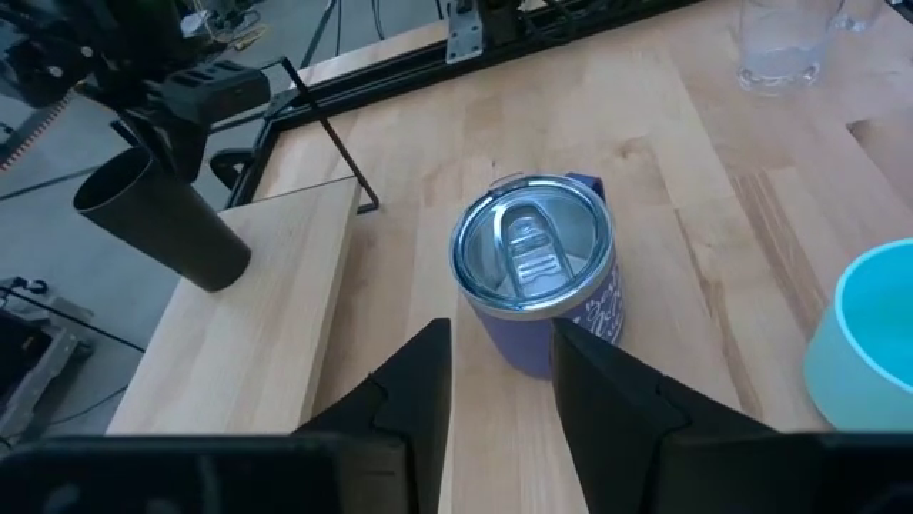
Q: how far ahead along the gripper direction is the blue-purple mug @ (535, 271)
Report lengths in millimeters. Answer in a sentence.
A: Only counting the approach direction, the blue-purple mug @ (535, 271) is forward of the fingertip plane by 151 millimeters.
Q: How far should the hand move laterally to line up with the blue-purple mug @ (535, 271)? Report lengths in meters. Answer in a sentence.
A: Compared with the fingertips, the blue-purple mug @ (535, 271) sits off to the side by 0.033 meters to the right.
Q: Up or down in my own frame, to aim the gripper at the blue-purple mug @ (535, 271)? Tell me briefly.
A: Move down.
